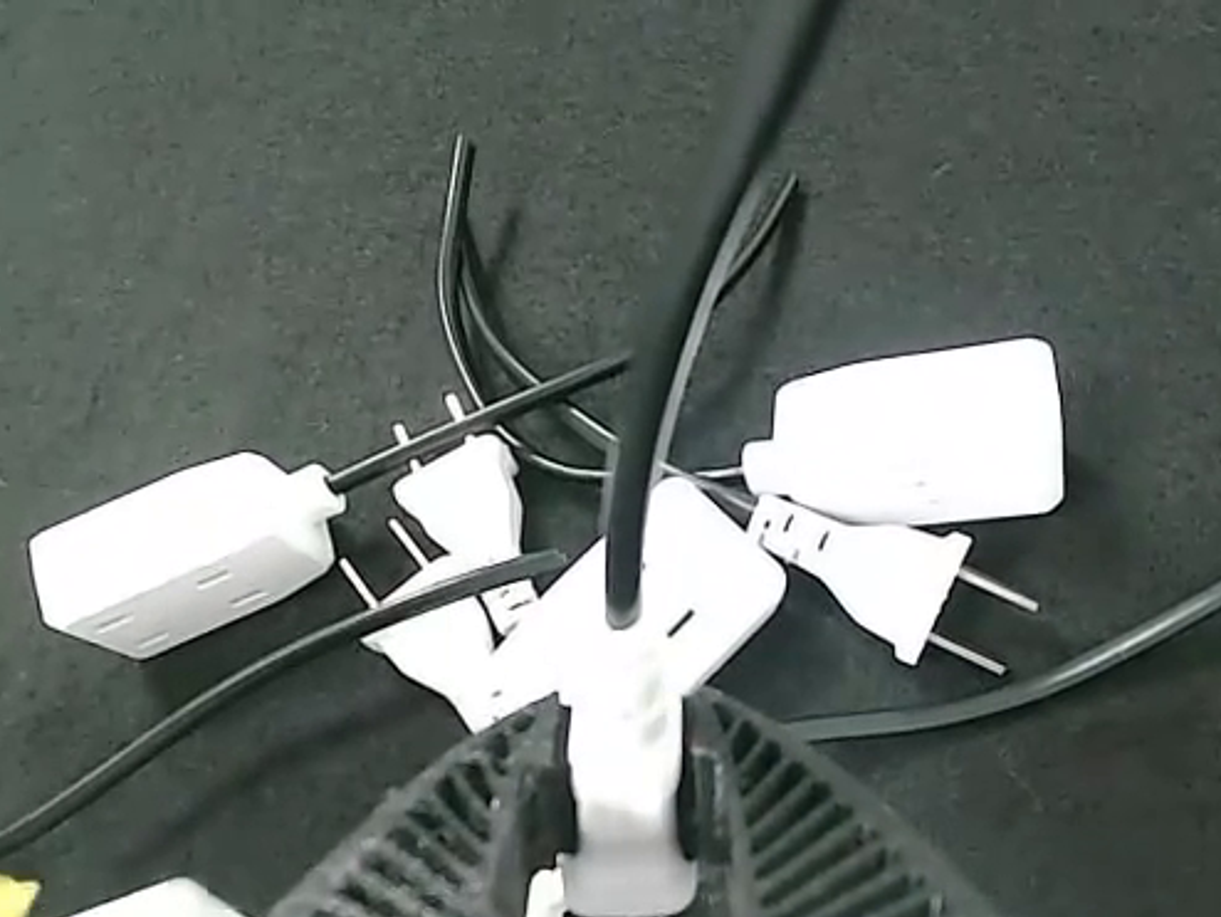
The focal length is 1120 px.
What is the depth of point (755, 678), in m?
0.204
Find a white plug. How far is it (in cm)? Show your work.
Position in the image: (208, 545)
Opposite edges: (42, 617), (330, 492)
Apparent size = sqrt((330 - 42)**2 + (617 - 492)**2) = 314 px
Real size ~ 5.6 cm
Distance = focal length * real size / apparent size = 1120 * 5.6 / 314 = 20.0 cm
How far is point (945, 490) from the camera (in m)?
0.191
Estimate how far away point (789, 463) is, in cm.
19.8
